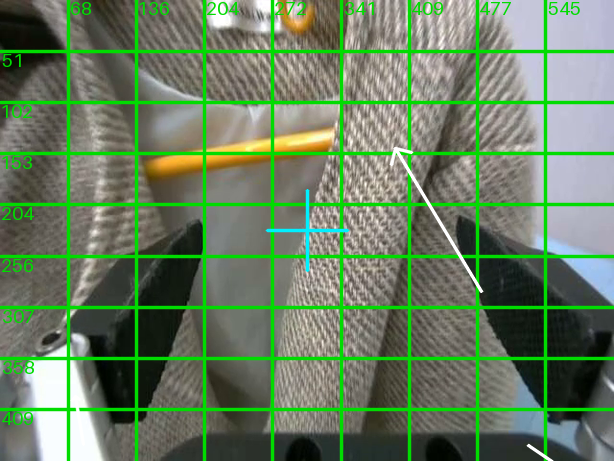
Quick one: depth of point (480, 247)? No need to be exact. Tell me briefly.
Depth: 11 cm.
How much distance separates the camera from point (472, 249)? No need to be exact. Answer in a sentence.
That's 11 cm.
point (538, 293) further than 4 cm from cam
Yep.
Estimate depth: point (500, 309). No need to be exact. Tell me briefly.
Somewhere near 10 cm.
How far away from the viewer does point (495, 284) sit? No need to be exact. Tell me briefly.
Around 10 cm.
